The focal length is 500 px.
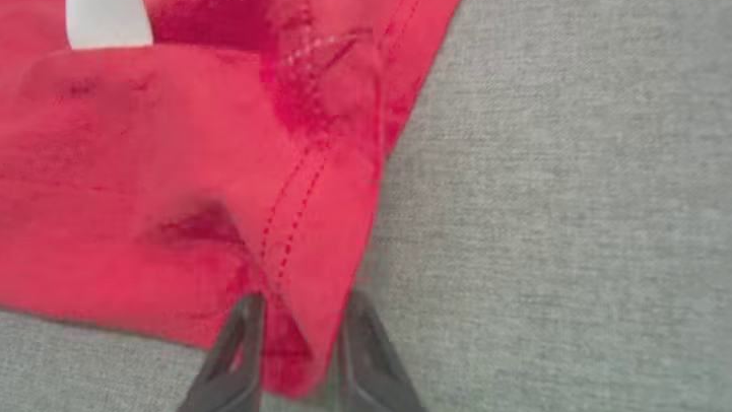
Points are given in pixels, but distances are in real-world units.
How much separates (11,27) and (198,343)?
0.492ft

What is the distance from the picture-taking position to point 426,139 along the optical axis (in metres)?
0.13

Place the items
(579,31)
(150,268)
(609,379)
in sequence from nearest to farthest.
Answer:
(609,379), (150,268), (579,31)

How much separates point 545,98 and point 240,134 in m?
0.07

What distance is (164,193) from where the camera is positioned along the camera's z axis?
0.11 metres

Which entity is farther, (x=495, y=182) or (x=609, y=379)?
(x=495, y=182)

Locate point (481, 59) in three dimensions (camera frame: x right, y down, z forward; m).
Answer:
(0.029, -0.037, 0.140)

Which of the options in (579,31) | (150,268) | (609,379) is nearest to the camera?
(609,379)

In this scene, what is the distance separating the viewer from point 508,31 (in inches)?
5.62

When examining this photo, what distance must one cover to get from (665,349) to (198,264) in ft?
0.32

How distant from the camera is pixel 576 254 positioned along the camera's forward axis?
0.360ft

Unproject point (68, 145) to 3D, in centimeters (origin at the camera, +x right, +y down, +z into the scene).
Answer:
(-7.8, -1.6, 12.3)

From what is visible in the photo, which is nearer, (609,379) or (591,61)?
(609,379)

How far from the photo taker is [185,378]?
4.38 inches

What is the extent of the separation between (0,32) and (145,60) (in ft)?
0.37

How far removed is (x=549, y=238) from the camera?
11.2 cm

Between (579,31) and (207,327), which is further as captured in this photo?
(579,31)

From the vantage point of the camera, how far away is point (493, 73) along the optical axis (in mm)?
137

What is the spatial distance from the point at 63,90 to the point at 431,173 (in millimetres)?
95

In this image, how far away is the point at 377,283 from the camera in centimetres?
11.4

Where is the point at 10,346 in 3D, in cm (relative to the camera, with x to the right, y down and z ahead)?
(-10.0, 3.9, 12.5)

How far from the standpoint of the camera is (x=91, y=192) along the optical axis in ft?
0.41

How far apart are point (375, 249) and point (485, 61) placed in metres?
0.06
